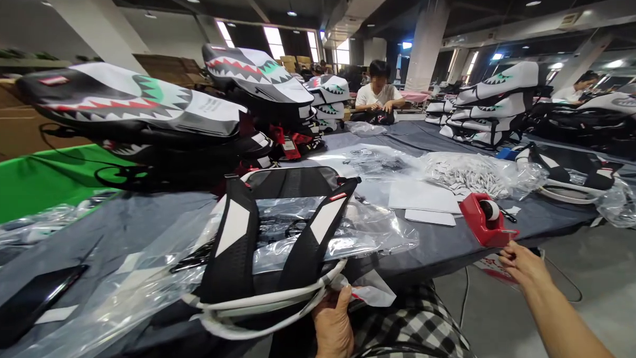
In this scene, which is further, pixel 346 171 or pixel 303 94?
pixel 303 94

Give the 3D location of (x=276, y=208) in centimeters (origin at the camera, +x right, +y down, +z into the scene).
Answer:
(-10.0, 10.4, 49.4)

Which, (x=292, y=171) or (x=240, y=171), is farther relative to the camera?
(x=240, y=171)

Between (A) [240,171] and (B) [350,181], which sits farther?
(A) [240,171]

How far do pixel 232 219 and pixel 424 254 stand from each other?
18.93 inches

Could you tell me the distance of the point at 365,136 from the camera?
4.189 ft

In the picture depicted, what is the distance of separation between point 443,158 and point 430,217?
1.445 feet

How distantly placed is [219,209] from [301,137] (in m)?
0.641

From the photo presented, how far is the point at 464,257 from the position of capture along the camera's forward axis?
0.349 m

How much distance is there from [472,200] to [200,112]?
1.109 metres

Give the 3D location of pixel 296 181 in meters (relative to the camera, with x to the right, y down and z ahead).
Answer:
(-0.060, 0.009, 0.585)

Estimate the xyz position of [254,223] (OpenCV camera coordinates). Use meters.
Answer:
(-0.131, 0.133, 0.437)

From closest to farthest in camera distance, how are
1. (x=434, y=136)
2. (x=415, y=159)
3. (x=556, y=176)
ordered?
(x=556, y=176) < (x=415, y=159) < (x=434, y=136)

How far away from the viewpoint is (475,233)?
0.365 metres

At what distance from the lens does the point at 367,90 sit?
164.3 cm

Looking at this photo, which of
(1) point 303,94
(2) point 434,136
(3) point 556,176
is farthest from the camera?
(2) point 434,136

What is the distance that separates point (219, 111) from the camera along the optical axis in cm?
85.1

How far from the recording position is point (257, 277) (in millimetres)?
330

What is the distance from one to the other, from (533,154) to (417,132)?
0.812 metres

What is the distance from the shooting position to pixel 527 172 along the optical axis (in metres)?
0.444

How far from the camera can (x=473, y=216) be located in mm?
393

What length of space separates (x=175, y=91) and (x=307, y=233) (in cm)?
87.5

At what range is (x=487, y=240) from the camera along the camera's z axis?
12.86 inches
